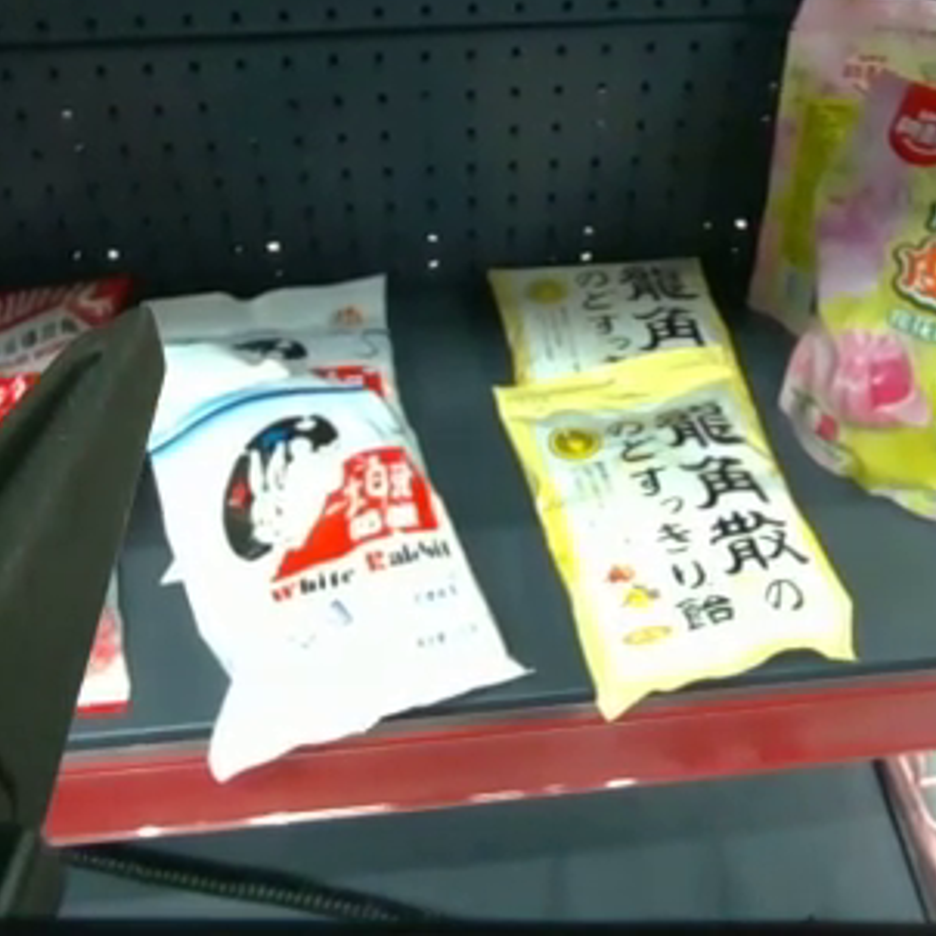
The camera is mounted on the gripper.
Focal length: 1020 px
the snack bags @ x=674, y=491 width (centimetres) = 10.6
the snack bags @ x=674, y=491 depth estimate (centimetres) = 42.9
